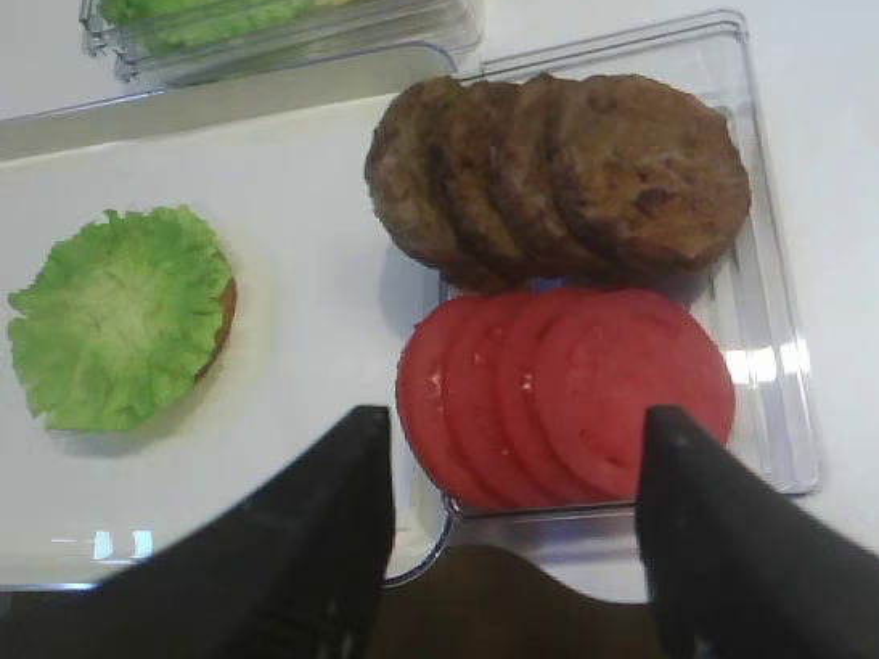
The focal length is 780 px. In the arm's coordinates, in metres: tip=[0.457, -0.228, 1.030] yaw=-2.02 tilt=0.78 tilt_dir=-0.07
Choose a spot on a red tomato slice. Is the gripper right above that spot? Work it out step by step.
Red tomato slice: pixel (627, 351)
Spot straight below the gripper: (692, 529)
Offset right in the picture ≈ -0.016 m
Offset up in the picture ≈ 0.065 m
Picture right, in the arm's axes = (cos(yaw), sin(yaw)) = (cos(-2.02), sin(-2.02)) = (-0.434, -0.901)
Picture up, in the arm's axes = (-sin(yaw), cos(yaw)) = (0.901, -0.434)
Move = offset right * picture right + offset up * picture up = -0.016 * (-0.434, -0.901) + 0.065 * (0.901, -0.434) = (0.066, -0.014) m
New position = tip + move = (0.457, -0.228) + (0.066, -0.014) = (0.523, -0.242) m
Distance to move = sqrt(0.066^2 + (-0.014)^2) = 0.067 m
Lined up (within 0.02 m)? 0.067 >= 0.02, so no
